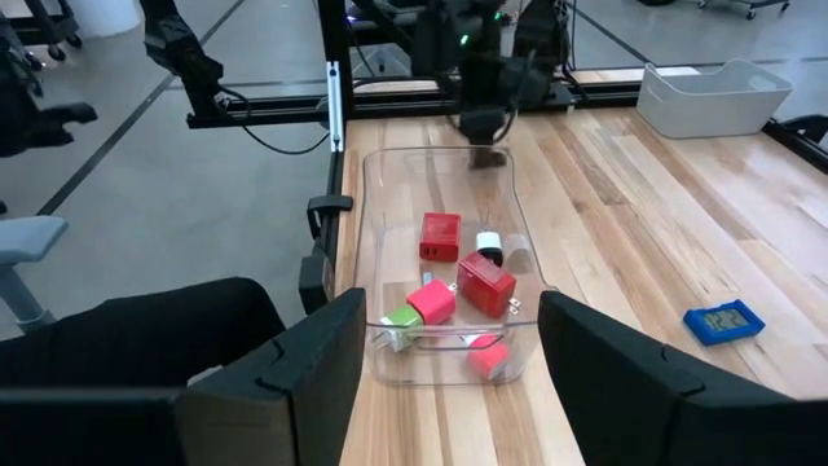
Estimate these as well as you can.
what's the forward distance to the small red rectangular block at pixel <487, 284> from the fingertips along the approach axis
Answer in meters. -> around 0.277 meters
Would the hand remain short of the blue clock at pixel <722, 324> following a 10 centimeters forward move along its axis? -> yes
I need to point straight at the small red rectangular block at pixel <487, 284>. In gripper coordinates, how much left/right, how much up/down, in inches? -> 2.4 inches right, 5.3 inches down
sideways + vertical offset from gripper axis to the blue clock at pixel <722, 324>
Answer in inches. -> 11.5 inches right, 6.7 inches down
